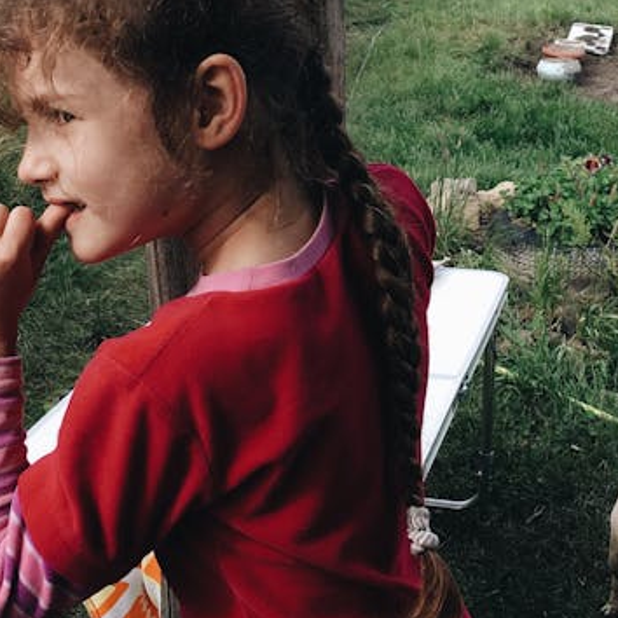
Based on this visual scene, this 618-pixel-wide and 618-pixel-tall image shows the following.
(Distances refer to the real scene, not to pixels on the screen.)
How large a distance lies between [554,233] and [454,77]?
319 centimetres

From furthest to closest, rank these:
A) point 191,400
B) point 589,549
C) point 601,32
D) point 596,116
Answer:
point 601,32 > point 596,116 > point 589,549 > point 191,400

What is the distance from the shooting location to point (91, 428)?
1274mm

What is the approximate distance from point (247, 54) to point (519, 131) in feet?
23.4

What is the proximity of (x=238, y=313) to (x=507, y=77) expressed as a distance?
8.53m

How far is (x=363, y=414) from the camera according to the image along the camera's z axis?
1.43 m

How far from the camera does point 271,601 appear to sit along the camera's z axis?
1.44 m

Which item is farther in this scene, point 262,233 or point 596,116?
point 596,116

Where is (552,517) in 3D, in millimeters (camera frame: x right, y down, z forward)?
(804, 685, 4331)

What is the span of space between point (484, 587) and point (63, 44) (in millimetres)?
3010

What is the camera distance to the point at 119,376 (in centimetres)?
127

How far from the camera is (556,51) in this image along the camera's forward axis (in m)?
10.1

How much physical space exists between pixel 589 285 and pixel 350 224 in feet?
16.1

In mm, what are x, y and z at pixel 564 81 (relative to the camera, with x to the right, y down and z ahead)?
(1935, -1720, 9653)

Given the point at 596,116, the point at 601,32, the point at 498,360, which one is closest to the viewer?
the point at 498,360

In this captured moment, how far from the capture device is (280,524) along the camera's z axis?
1378 millimetres

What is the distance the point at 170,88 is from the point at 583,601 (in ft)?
9.85

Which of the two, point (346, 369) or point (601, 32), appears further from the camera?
point (601, 32)

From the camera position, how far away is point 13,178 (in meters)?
7.06

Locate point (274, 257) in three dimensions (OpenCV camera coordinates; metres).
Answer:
(-0.04, -0.06, 1.39)

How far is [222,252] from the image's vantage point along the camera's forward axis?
1.40 metres

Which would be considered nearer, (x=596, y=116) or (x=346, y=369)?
(x=346, y=369)

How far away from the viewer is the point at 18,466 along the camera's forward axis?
137 cm
